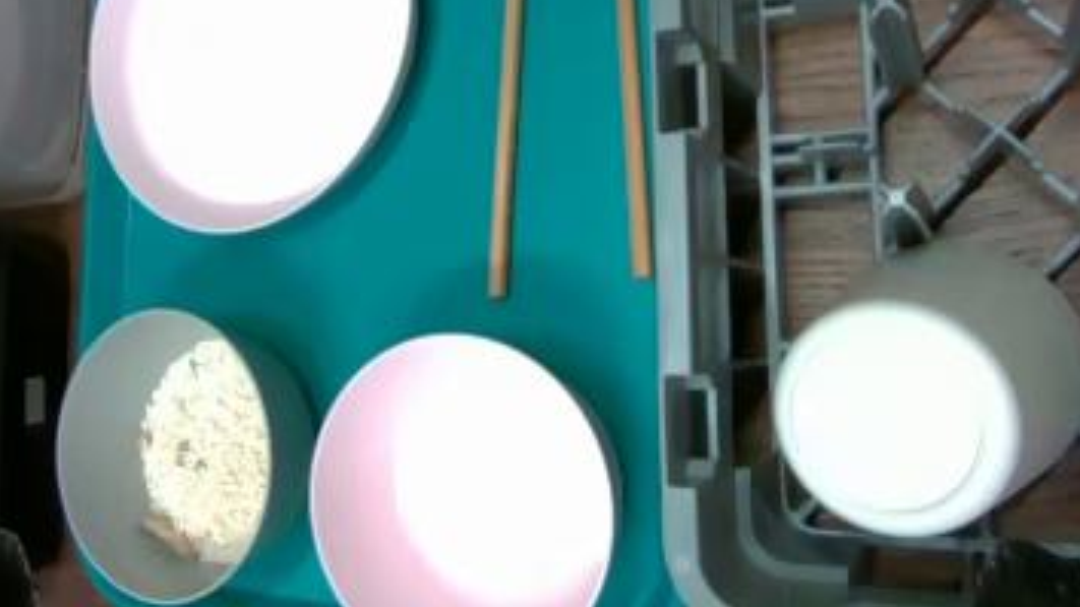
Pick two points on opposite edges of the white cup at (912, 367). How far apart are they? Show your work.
True span ≈ 5.3 cm
Edges: (853, 300), (1017, 486)
Apparent span = sqrt((1017 - 853)^2 + (486 - 300)^2) = 248 px
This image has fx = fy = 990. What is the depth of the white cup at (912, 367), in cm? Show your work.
Depth = focal length * true span / apparent span = 990 * 5.3 / 248 = 21.2 cm
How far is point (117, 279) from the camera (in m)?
0.490
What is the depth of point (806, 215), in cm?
34.4
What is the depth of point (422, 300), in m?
0.413
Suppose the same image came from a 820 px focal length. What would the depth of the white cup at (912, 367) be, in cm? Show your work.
Depth = focal length * true span / apparent span = 820 * 5.3 / 248 = 17.5 cm
